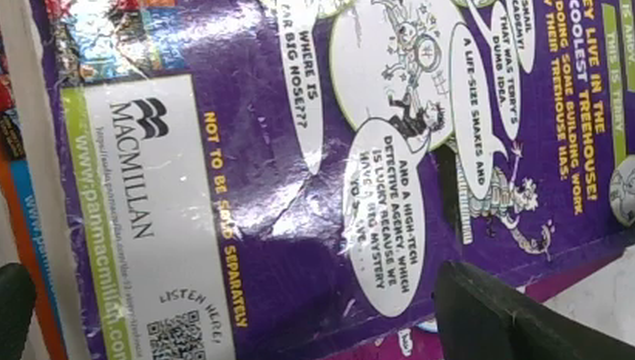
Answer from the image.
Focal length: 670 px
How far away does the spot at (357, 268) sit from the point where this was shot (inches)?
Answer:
Looks like 6.6in.
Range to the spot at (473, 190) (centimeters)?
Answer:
That's 18.8cm.
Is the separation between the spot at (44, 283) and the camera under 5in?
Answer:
No.
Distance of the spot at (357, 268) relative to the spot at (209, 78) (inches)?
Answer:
It comes to 2.4in.
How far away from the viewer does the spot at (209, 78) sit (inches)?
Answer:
5.7in from the camera.
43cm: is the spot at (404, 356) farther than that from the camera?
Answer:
No.
